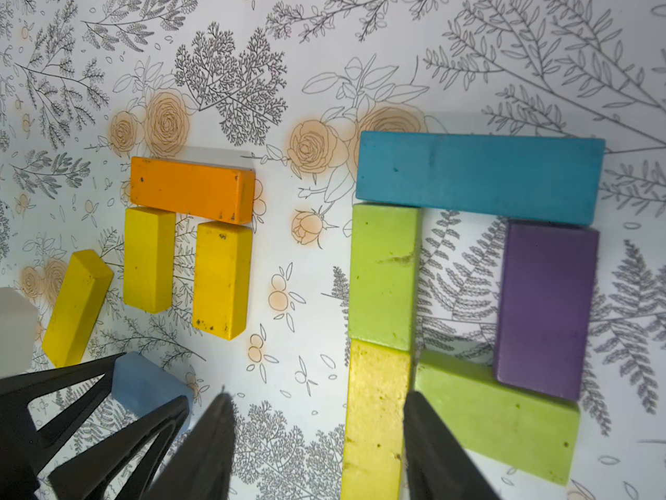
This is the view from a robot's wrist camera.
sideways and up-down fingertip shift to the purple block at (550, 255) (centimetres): right 8.7; up 1.6
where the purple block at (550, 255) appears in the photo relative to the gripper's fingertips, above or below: above
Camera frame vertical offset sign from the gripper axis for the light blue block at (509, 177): up
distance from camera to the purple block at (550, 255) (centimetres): 13.1
